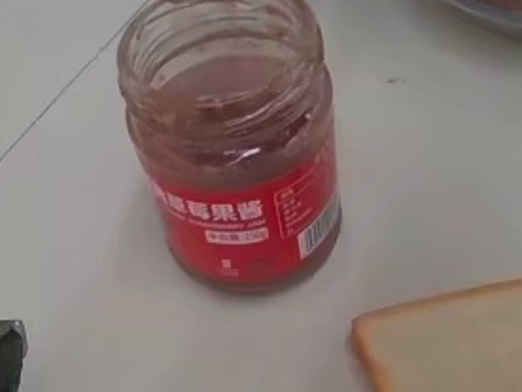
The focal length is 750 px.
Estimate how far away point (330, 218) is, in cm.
22.9
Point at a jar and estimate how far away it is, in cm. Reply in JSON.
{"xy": [222, 169], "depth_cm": 19.4}
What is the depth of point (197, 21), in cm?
20.7
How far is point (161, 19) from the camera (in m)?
0.207
